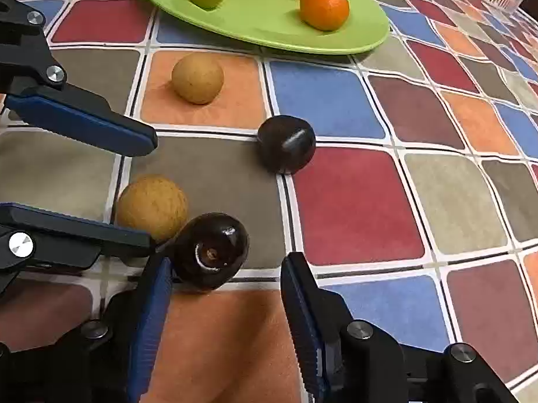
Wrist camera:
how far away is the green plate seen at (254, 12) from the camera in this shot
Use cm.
26.6 centimeters
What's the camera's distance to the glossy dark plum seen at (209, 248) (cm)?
11.9 centimeters
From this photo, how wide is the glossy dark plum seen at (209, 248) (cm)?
2.8 centimeters
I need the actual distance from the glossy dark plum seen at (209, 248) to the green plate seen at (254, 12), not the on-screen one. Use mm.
212 millimeters
